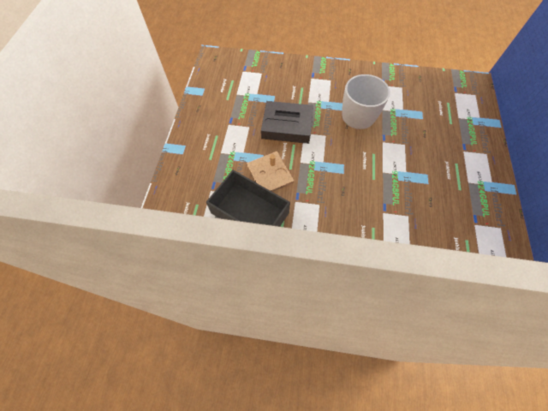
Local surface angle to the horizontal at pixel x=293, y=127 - 6 deg
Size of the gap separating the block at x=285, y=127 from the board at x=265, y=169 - 43 millimetres
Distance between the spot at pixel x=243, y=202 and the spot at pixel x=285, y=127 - 241 millimetres
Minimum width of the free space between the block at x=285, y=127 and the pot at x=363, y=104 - 80 millimetres
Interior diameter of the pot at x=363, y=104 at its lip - 107 millimetres
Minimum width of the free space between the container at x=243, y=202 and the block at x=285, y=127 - 154 millimetres
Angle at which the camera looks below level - 64 deg
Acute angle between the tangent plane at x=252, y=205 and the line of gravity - 90 deg
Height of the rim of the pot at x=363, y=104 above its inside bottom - 90 millimetres
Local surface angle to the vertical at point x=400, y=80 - 90 deg
